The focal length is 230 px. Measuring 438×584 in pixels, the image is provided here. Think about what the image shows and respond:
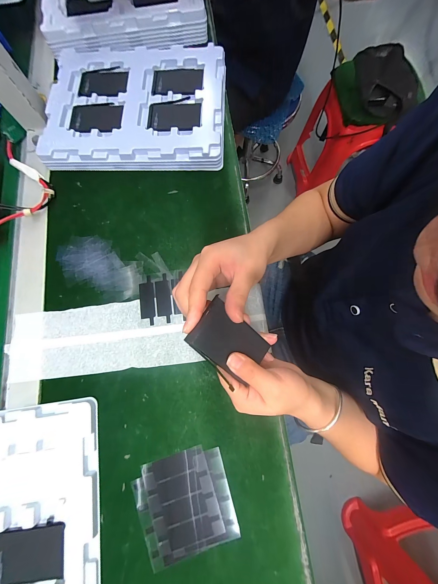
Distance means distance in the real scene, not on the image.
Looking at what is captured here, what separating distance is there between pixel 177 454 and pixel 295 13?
983mm

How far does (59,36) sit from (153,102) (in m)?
0.206

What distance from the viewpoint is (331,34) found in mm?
1273

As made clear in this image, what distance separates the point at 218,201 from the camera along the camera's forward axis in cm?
34.6

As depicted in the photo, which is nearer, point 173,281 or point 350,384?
point 350,384

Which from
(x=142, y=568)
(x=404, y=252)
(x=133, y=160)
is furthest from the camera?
(x=133, y=160)

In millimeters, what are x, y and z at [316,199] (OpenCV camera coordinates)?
(147, -139, 340)

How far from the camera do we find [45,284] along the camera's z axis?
0.320 metres

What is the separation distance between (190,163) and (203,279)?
23.1 centimetres

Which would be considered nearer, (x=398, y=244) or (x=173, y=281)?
(x=398, y=244)

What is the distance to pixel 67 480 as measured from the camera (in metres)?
0.258

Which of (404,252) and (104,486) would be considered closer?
(404,252)

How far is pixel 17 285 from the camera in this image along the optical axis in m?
0.316

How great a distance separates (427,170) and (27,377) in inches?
19.14

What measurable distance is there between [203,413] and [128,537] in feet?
0.498

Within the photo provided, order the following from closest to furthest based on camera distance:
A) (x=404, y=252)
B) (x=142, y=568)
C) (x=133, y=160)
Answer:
(x=404, y=252)
(x=142, y=568)
(x=133, y=160)

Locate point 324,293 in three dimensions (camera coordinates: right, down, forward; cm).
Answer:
(14.9, 0.2, 32.0)

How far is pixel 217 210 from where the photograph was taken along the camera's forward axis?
342 millimetres

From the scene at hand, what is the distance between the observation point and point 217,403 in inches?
11.01

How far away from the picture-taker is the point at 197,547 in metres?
0.245

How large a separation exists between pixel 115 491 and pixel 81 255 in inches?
11.86

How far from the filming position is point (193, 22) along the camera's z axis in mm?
386

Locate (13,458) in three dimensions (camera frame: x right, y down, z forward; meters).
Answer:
(-0.241, 0.195, 0.266)
